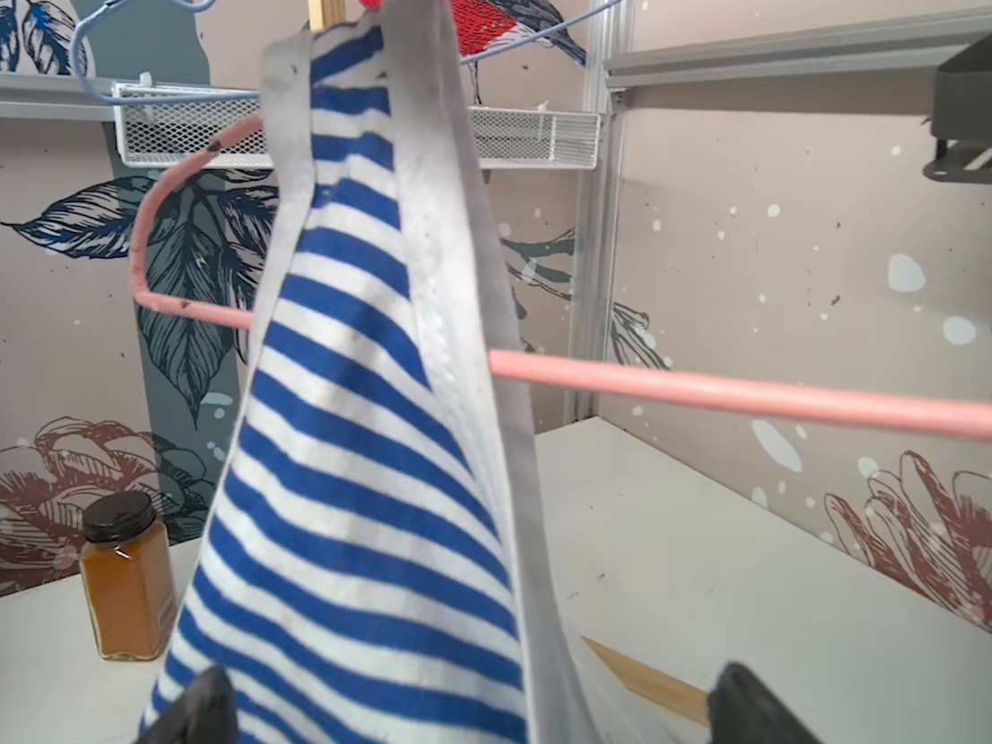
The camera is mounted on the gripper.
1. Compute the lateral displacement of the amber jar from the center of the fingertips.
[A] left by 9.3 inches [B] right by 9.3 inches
[A] left by 9.3 inches
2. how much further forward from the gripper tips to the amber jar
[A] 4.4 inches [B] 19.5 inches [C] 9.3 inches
[C] 9.3 inches
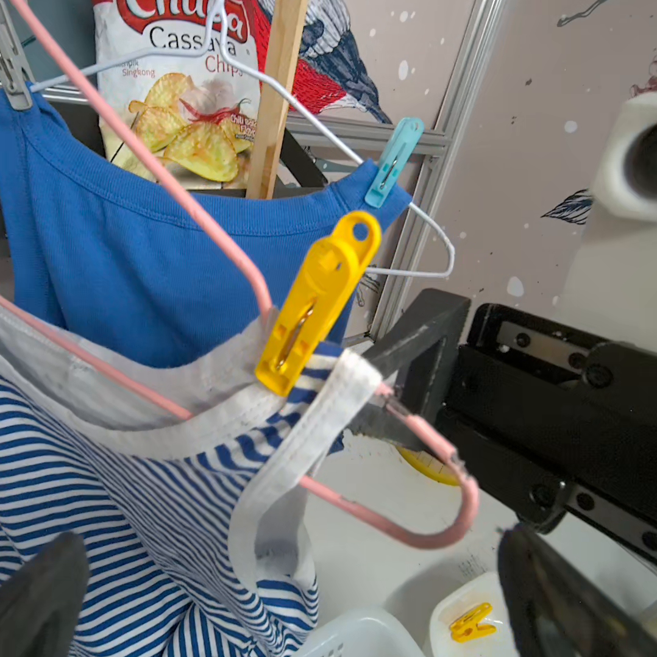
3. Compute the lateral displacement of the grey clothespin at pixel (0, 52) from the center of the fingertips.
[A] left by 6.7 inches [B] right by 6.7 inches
[A] left by 6.7 inches
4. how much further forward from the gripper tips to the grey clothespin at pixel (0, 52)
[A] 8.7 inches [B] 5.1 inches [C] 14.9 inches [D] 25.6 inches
[A] 8.7 inches
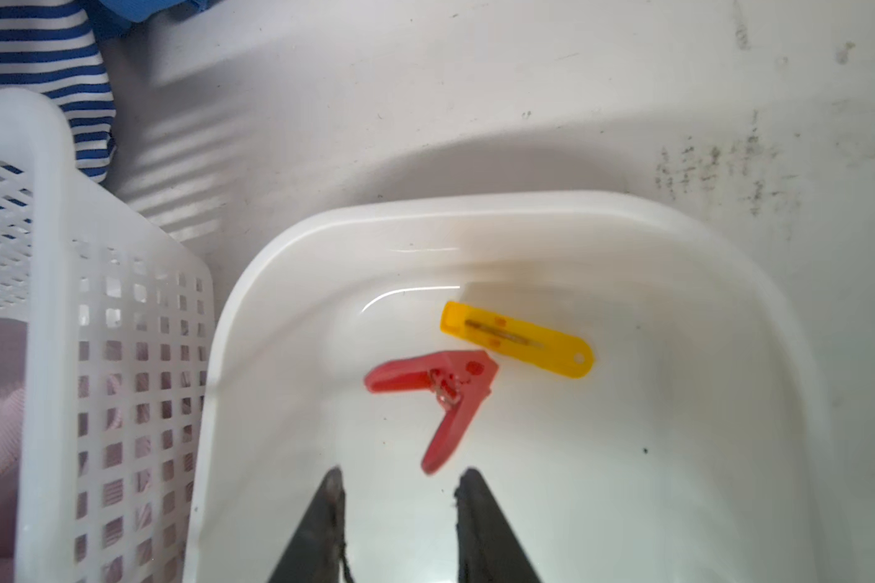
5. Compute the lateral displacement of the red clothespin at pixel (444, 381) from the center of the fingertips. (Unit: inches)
Right by 0.7 inches.
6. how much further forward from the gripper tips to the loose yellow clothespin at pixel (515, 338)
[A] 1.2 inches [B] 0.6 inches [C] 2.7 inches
[C] 2.7 inches
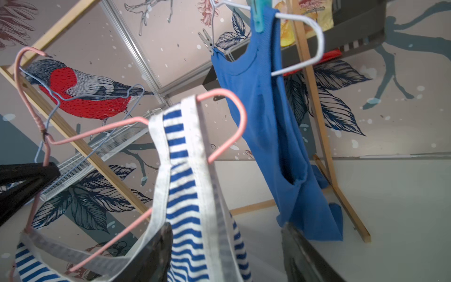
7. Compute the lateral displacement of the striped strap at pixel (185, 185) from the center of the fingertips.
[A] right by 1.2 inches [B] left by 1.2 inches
[B] left by 1.2 inches
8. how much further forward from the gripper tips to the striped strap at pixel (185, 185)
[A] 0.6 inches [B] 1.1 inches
[B] 1.1 inches
